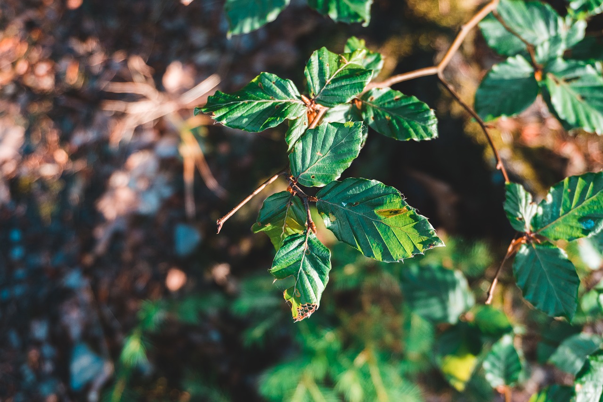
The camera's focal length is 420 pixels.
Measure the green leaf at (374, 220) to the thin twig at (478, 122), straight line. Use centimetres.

11.5 centimetres

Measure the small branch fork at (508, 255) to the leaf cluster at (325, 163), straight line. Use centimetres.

11.4 centimetres

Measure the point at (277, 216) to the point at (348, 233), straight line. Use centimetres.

3.5 centimetres

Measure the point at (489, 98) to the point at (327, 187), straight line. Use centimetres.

14.6 centimetres

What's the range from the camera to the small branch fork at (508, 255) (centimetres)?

22.4 centimetres

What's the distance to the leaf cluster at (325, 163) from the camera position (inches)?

7.5 inches

